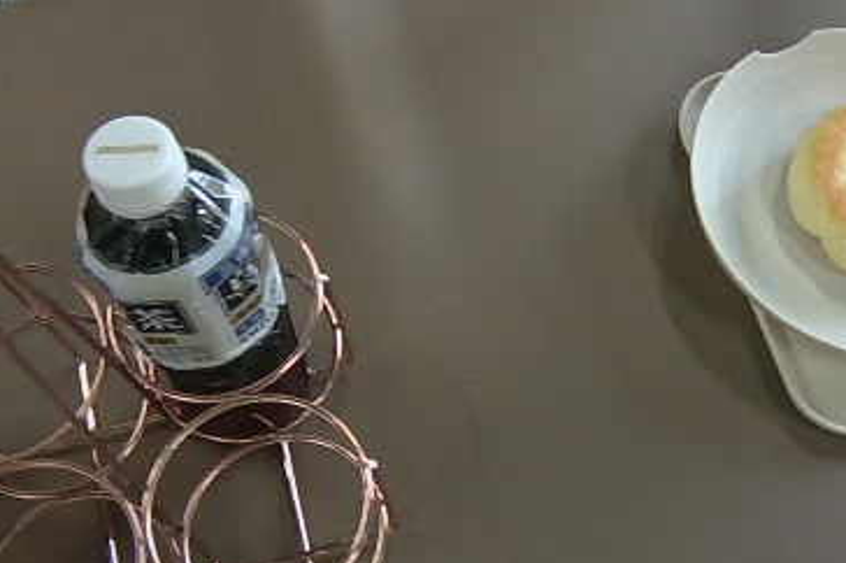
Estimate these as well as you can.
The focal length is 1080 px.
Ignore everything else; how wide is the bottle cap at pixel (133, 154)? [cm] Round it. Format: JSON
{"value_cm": 3}
